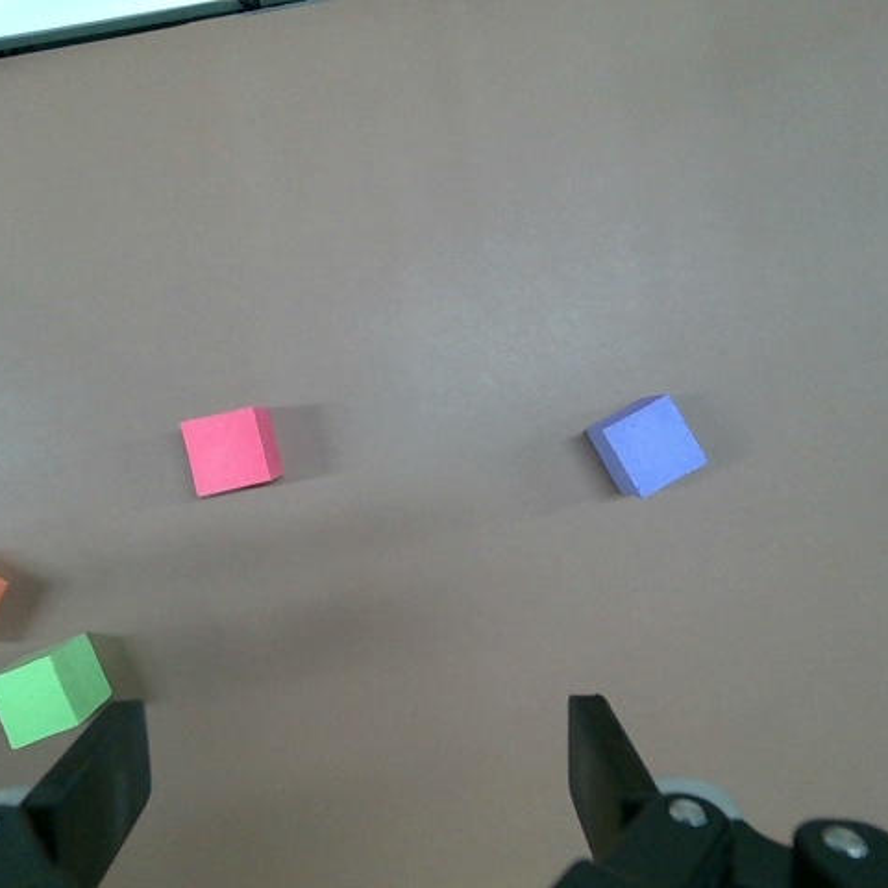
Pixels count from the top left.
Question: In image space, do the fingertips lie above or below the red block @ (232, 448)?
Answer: In the photo, the fingertips are below the red block @ (232, 448).

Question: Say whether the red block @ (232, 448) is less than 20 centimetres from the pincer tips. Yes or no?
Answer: No.

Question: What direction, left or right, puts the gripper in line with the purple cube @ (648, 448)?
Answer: Pretty sure it's right.

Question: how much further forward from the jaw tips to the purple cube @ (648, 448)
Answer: Estimated 38.5 centimetres.

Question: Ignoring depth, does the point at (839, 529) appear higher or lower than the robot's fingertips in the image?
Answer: In the image, the point at (839, 529) appears higher than the robot's fingertips.

